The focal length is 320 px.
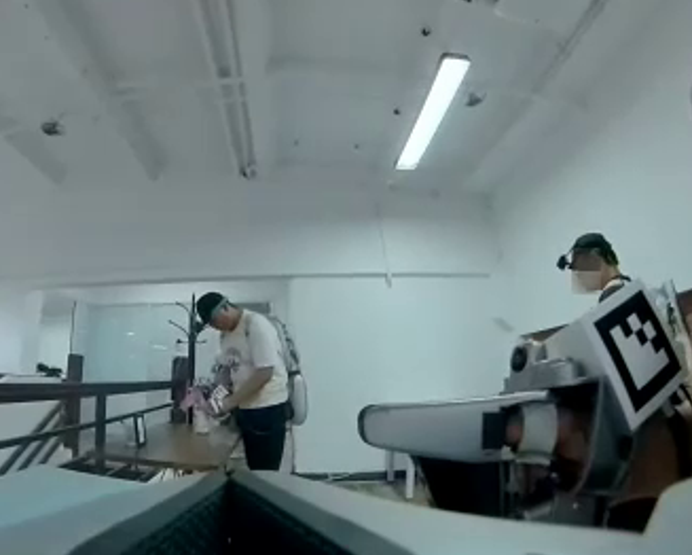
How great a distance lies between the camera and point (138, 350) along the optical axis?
4.209 meters

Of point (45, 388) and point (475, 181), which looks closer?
point (45, 388)

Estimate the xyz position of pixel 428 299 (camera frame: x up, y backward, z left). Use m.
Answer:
(-0.239, -3.774, -0.930)

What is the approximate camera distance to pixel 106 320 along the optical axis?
415.5 cm

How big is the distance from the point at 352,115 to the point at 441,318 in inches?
91.36

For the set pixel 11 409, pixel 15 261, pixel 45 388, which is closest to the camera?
pixel 45 388

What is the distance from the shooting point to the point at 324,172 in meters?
3.901

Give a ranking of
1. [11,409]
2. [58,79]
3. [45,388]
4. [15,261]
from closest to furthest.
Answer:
[45,388], [11,409], [58,79], [15,261]

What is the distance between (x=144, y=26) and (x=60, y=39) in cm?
67.2

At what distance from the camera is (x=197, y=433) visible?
1617mm

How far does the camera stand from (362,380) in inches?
133.43

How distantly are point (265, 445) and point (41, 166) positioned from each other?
4084 mm

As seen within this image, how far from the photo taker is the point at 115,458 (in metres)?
0.974

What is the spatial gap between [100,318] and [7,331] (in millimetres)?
1692

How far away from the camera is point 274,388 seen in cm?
193.5

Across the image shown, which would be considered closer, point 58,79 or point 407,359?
point 58,79

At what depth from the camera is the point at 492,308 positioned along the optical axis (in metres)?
3.912

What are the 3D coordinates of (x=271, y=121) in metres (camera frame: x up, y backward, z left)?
(1.547, -2.993, 0.640)

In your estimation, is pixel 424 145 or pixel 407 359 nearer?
pixel 424 145

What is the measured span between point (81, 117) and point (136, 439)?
10.733ft

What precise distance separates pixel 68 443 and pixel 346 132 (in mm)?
4711

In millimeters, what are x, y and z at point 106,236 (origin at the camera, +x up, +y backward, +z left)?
(592, -3103, 2792)

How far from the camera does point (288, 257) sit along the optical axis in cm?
350.9
